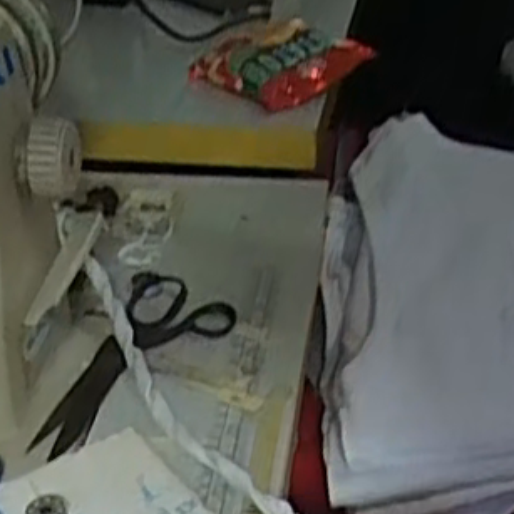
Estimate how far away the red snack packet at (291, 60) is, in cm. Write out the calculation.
Edge pixels: (189, 76), (373, 51)
Actual size across the line of sight ≈ 17.5 cm
Size in the image = √((373 − 189)² + (76 − 51)²) = 186 px
Focal length ≈ 990 px
Distance = focal length × actual size ÷ size in the image = 990 × 17.5 ÷ 186 = 93.1 cm
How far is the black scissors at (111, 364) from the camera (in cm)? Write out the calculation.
Edge pixels: (165, 274), (49, 462)
Actual size across the line of sight ≈ 13.6 cm
Size in the image = √((165 − 49)² + (462 − 274)²) = 221 px
Distance = focal length × actual size ÷ size in the image = 990 × 13.6 ÷ 221 = 60.9 cm
